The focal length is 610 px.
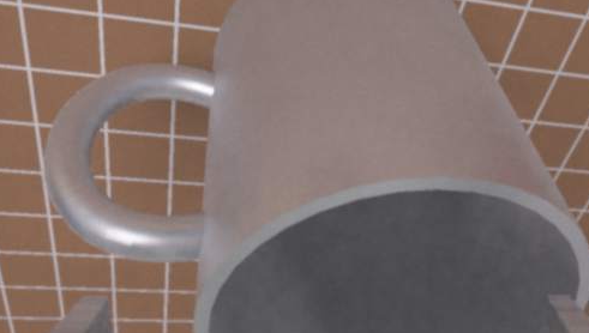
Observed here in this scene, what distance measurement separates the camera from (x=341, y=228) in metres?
0.207

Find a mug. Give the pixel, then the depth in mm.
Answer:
(326, 131), 117 mm

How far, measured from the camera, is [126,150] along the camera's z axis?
224 mm

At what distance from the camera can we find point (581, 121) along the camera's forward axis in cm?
22.8

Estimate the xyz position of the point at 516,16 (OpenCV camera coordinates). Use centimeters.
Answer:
(7.3, -5.0, 19.6)

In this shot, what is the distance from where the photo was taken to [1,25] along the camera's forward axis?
0.625 feet

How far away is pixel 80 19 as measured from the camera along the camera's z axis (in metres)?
0.190

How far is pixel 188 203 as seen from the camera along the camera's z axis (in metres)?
0.243

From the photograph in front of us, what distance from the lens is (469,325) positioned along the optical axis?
16.5 centimetres

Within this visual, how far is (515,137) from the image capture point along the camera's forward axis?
124mm
